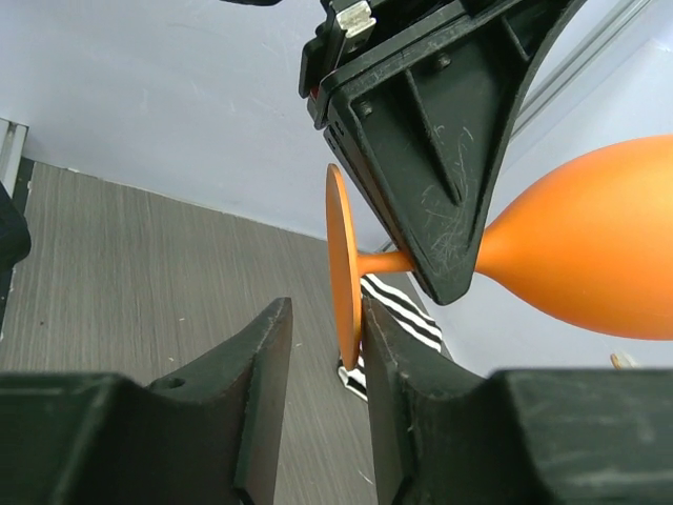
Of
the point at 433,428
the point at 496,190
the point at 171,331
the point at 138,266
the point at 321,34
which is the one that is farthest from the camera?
the point at 496,190

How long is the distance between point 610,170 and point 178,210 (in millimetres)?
573

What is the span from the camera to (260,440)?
0.07 metres

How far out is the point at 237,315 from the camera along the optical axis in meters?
0.55

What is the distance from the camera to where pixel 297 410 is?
1.643 ft

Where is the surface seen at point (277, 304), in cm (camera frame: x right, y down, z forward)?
(-1.7, 1.5, 13.5)

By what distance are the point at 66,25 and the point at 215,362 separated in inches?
21.96

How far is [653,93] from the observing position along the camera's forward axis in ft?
2.12

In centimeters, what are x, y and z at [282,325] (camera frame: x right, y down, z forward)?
(-1.3, 1.9, 11.3)

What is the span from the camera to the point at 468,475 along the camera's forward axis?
1.56 inches

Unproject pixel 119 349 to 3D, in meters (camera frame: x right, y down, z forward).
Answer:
(-0.216, 0.094, 0.419)

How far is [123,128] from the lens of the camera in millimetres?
579

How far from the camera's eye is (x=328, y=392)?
1.805ft

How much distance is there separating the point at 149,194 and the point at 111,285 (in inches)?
7.35

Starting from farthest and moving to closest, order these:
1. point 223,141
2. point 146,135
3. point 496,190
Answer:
point 496,190 > point 223,141 > point 146,135

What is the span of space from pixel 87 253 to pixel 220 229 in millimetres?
206

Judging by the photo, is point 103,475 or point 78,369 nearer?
point 103,475

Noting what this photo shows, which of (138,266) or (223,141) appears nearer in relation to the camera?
(138,266)

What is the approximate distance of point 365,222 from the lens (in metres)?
0.90

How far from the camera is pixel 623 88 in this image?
2.235ft

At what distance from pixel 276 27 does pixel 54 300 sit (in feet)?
1.39

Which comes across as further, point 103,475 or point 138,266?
point 138,266

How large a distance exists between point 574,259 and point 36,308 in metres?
0.45
